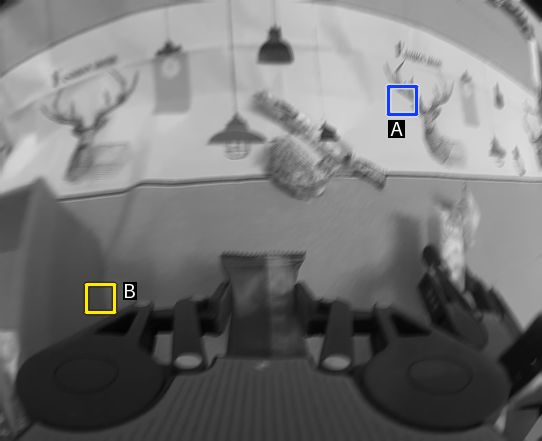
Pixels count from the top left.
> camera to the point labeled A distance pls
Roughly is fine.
0.36 metres
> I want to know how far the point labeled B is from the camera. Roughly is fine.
0.21 metres
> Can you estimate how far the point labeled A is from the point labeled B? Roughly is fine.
0.53 metres
